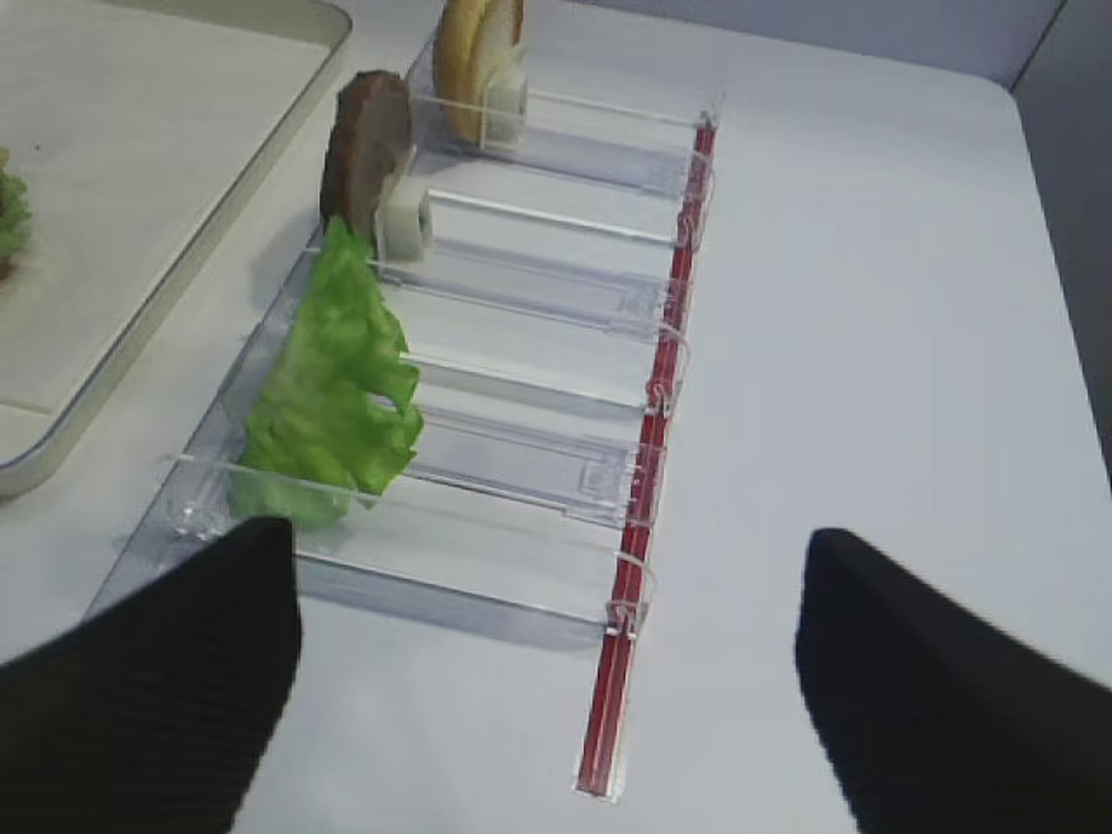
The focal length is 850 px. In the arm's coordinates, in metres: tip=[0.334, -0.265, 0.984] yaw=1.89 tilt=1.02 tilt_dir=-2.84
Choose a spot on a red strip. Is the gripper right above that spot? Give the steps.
Red strip: pixel (612, 685)
Going straight down, the gripper lands at: (534, 822)
Error right in the picture ~ 0.027 m
Error up in the picture ~ 0.045 m
Picture right, in the arm's axes = (cos(yaw), sin(yaw)) = (cos(1.89), sin(1.89)) = (-0.314, 0.949)
Picture up, in the arm's axes = (-sin(yaw), cos(yaw)) = (-0.949, -0.314)
Move = error right * picture right + error up * picture up = 0.027 * (-0.314, 0.949) + 0.045 * (-0.949, -0.314) = (-0.051, 0.011) m
New position = tip + move = (0.334, -0.265) + (-0.051, 0.011) = (0.283, -0.254) m
Length of the move = sqrt((-0.051)**2 + 0.011**2) = 0.052 m
Lined up (within 0.02 m)? 0.052 >= 0.02, so no
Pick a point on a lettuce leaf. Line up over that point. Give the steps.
Lettuce leaf: pixel (334, 417)
Going straight down, the gripper lands at: (534, 822)
Error right in the picture ~ -0.074 m
Error up in the picture ~ 0.120 m
Picture right, in the arm's axes = (cos(yaw), sin(yaw)) = (cos(1.89), sin(1.89)) = (-0.314, 0.949)
Picture up, in the arm's axes = (-sin(yaw), cos(yaw)) = (-0.949, -0.314)
Move = error right * picture right + error up * picture up = -0.074 * (-0.314, 0.949) + 0.120 * (-0.949, -0.314) = (-0.091, -0.108) m
New position = tip + move = (0.334, -0.265) + (-0.091, -0.108) = (0.243, -0.373) m
Length of the move = sqrt((-0.091)**2 + (-0.108)**2) = 0.141 m
Lined up before the move (within 0.02 m)? 0.141 >= 0.02, so no
